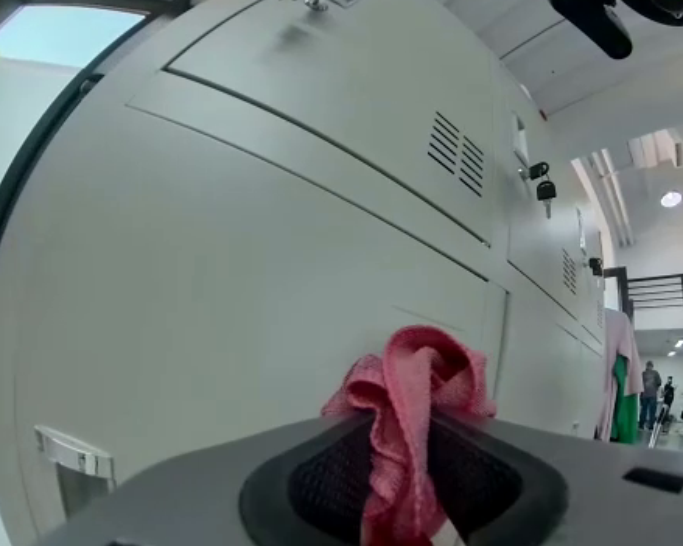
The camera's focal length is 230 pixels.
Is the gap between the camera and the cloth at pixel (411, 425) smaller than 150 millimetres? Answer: yes
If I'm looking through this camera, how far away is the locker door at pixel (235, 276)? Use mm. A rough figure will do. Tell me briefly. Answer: 102 millimetres or so.
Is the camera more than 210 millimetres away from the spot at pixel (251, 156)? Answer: no
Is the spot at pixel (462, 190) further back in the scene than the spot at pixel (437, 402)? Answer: yes
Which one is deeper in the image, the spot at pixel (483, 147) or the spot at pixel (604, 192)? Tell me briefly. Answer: The spot at pixel (604, 192), by depth.
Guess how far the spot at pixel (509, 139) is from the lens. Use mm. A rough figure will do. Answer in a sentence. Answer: The depth is 237 millimetres.
